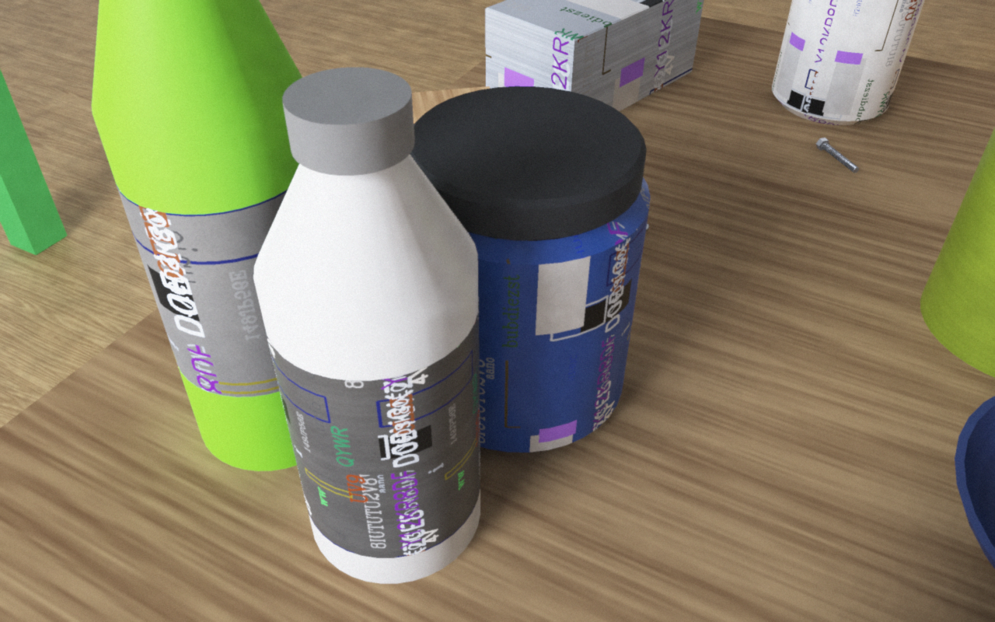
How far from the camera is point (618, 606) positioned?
0.270 meters

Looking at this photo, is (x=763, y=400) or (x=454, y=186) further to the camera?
(x=763, y=400)

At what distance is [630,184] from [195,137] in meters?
0.127

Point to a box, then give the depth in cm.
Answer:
(591,46), 47.8 cm

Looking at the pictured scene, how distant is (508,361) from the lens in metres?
0.281

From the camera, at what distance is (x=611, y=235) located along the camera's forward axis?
0.860 ft

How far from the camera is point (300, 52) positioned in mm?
2339

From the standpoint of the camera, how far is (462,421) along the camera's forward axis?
0.802 feet

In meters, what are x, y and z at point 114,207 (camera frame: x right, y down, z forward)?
(-0.800, -0.215, 1.737)

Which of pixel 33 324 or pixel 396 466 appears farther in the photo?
pixel 33 324

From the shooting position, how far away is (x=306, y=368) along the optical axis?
8.50 inches

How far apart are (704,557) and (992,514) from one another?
0.100 metres

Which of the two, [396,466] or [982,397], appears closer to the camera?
[396,466]

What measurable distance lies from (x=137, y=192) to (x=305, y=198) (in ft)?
0.220

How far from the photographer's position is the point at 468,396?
0.795 feet

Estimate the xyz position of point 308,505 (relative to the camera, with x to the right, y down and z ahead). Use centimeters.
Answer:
(-6.2, 6.4, 27.3)

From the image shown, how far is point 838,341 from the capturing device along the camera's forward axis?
1.208 ft

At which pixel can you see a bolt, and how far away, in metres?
(836, 154), 0.485 metres

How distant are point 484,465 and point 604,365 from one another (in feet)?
0.197
